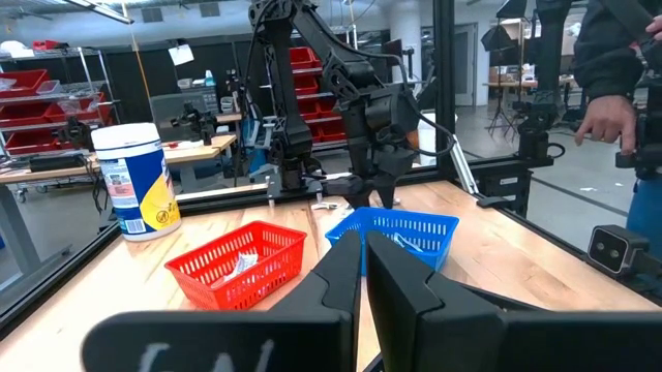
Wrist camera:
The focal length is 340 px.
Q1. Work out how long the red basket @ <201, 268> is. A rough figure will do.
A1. ~16 centimeters

